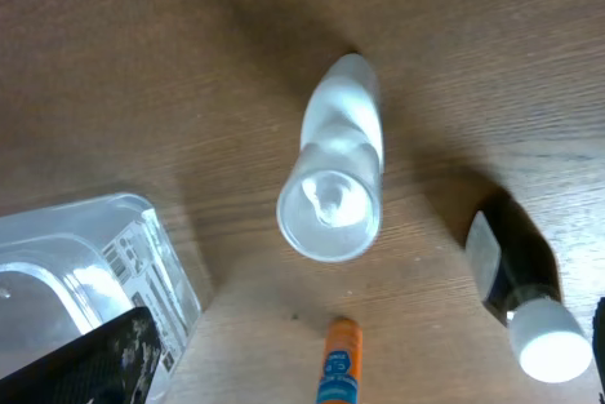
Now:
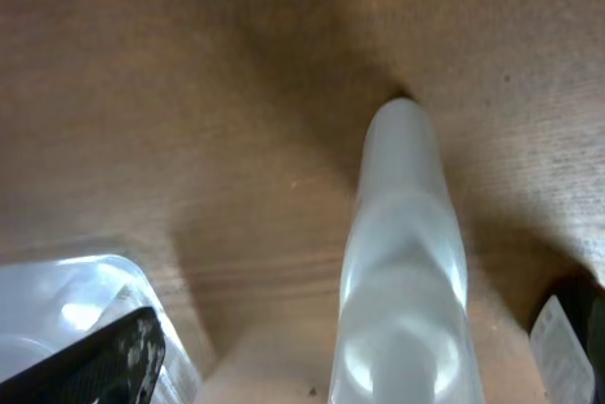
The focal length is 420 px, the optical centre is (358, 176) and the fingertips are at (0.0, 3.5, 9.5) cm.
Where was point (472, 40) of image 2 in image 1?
[401, 10]
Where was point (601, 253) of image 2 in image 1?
[516, 177]
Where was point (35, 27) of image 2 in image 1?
[77, 8]
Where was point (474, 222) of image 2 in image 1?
[413, 154]
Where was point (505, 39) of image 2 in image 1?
[424, 8]
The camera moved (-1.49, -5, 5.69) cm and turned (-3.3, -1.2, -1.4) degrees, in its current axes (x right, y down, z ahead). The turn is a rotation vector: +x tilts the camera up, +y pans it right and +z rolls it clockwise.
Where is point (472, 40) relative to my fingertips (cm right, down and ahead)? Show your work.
Same point in image 1: (401, 10)
Lens distortion: small
Corrected for the turn = (401, 10) rotated by (3.3, 1.2, 1.4) degrees = (416, -18)
Shift in y = -18 − 40 = -58 px
Pixels from centre = -18 − 176 = -194 px
Depth = (focal length × move down − pixels from centre × move ahead) ÷ shift = (420 × (-5) − (-194) × 5.69) ÷ (-58) = (-2100 − (-1103.86)) ÷ (-58) = -996.14 ÷ (-58) = 17.2 cm
Right of the camera = (x − centre x) × depth ÷ focal length = (472 − 358) × 17.2 ÷ 420 = 4.7 cm
Down from the camera = (y − centre y) × depth ÷ focal length = (40 − 176) × 17.2 ÷ 420 = -5.6 cm
From the fingertips = (right, down, depth) − fingertips = (4.7, -5.6, 17.2) − (0.0, 3.5, 9.5) = (4.7, -9.1, 7.7) cm
Between the fingers? no
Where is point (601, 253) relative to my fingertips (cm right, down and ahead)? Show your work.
Same point in image 1: (516, 177)
Lens distortion: small
Corrected for the turn = (516, 177) rotated by (3.3, 1.2, 1.4) degrees = (527, 157)
Shift in y = 157 − 253 = -96 px
Pixels from centre = 157 − 176 = -19 px
Depth = (focal length × move down − pixels from centre × move ahead) ÷ shift = (420 × (-5) − (-19) × 5.69) ÷ (-96) = (-2100 − (-108.11)) ÷ (-96) = -1991.89 ÷ (-96) = 20.7 cm
Right of the camera = (x − centre x) × depth ÷ focal length = (601 − 358) × 20.7 ÷ 420 = 12.0 cm
Down from the camera = (y − centre y) × depth ÷ focal length = (253 − 176) × 20.7 ÷ 420 = 3.8 cm
From the fingertips = (right, down, depth) − fingertips = (12.0, 3.8, 20.7) − (0.0, 3.5, 9.5) = (12.0, 0.3, 11.2) cm
Between the fingers? no
